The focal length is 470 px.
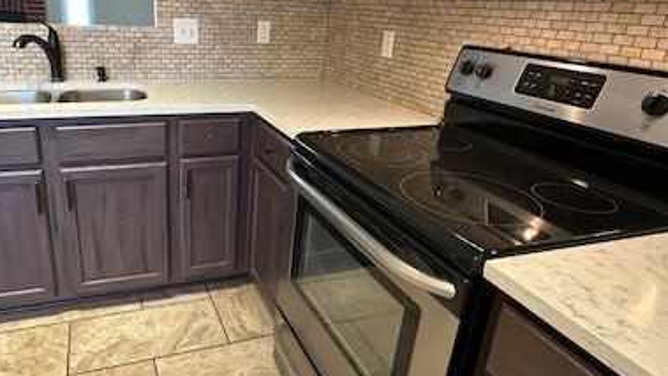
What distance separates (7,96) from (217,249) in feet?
3.83

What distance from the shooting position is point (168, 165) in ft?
5.97

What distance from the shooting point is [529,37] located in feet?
5.06

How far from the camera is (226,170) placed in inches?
76.2

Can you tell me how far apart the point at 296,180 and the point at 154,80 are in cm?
125

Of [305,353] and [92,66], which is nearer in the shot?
[305,353]

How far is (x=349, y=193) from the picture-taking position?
3.97ft

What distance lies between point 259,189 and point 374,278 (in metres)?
0.85

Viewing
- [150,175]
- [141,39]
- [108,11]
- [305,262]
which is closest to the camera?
[305,262]

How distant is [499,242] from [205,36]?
6.06 feet

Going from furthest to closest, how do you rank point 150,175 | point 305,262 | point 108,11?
point 108,11 → point 150,175 → point 305,262

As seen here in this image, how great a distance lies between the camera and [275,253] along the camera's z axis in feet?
6.05

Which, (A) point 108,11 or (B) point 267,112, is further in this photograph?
(A) point 108,11

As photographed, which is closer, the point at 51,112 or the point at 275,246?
the point at 51,112

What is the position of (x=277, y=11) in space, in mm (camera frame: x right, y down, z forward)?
(-305, -924, 2406)

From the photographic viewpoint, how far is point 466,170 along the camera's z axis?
1.33 metres

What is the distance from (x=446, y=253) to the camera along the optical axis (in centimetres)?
95

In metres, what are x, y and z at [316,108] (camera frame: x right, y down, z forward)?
(-0.08, -0.32, 1.89)

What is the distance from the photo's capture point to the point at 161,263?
198 centimetres

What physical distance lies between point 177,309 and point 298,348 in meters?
0.72

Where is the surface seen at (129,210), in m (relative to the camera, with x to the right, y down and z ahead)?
(-0.84, 0.10, 1.82)

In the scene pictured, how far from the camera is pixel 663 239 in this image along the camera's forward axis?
3.45 feet

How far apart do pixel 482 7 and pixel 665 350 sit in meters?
1.27
